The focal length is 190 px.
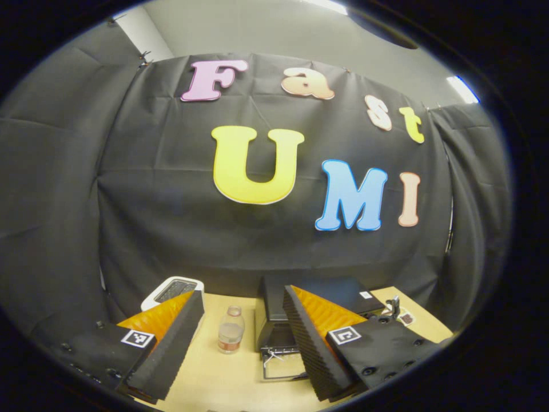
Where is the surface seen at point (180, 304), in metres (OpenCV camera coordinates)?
(-0.064, 0.083, 0.102)

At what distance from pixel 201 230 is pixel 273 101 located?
2.218ft

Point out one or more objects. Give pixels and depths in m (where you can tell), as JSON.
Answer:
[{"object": "oven", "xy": [323, 289], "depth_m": 0.502}, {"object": "water bottle", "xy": [230, 336]}]

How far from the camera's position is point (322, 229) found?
712mm

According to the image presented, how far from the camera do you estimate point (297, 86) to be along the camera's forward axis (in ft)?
2.245

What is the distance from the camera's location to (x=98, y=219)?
1.645 feet

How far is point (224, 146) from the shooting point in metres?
0.630

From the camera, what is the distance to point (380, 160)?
0.751m

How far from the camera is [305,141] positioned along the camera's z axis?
689mm

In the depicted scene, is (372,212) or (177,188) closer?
(177,188)

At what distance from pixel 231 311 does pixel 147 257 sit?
1.701 ft

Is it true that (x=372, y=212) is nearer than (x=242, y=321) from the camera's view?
No

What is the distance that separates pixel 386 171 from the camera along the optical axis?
0.759 meters

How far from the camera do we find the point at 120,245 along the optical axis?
57.5cm

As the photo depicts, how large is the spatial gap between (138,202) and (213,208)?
31.8 centimetres

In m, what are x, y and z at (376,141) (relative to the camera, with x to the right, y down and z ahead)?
(0.515, -0.348, 0.743)

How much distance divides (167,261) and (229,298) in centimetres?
31.6

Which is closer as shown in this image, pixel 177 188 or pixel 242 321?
pixel 242 321
